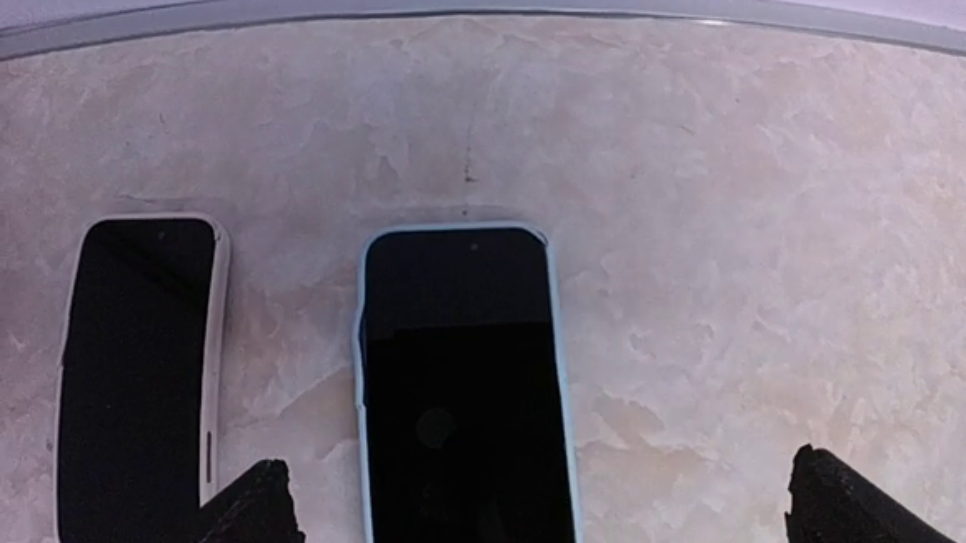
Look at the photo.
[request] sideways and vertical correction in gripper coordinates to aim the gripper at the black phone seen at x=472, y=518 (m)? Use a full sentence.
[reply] The sideways and vertical offset from the gripper's axis to the black phone seen at x=472, y=518 is 0.023 m left and 0.091 m down.
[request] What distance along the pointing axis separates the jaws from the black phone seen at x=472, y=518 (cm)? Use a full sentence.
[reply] For the fingertips to be even with the black phone seen at x=472, y=518, the arm must advance 5.5 cm.
